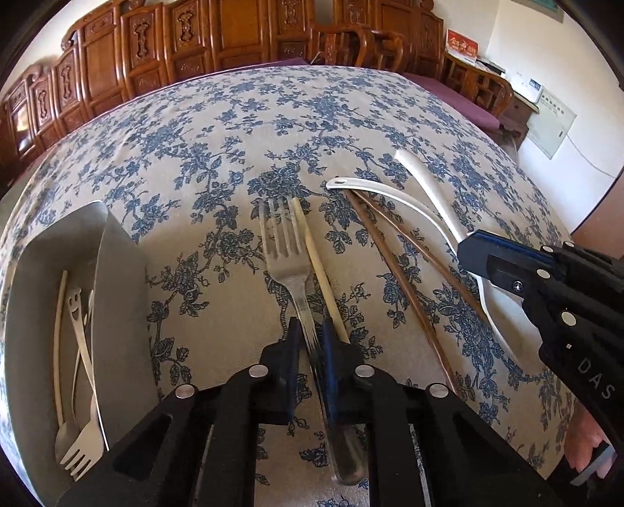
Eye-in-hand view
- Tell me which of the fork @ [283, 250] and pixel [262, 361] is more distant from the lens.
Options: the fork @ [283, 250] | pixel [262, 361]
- the fork @ [283, 250]
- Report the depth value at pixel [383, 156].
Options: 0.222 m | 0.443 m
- 0.222 m
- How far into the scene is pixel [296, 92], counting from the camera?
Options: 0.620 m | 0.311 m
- 0.311 m
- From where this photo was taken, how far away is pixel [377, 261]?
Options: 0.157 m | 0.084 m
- 0.157 m
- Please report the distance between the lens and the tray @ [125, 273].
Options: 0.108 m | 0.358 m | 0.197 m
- 0.108 m
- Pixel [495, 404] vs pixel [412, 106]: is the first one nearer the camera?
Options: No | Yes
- Yes
